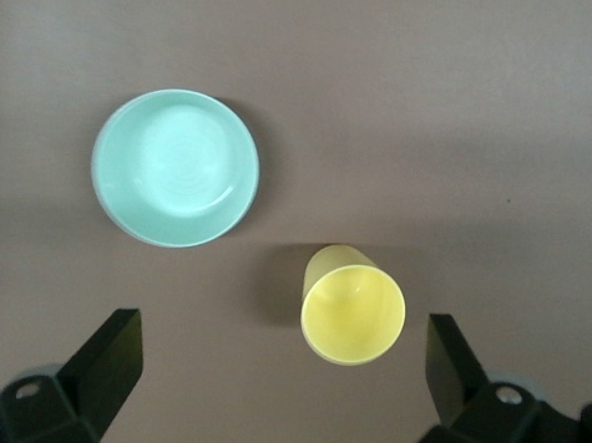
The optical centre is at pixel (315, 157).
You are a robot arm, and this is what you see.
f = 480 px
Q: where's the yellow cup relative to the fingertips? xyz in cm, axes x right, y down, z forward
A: (4.2, 6.8, 25.3)
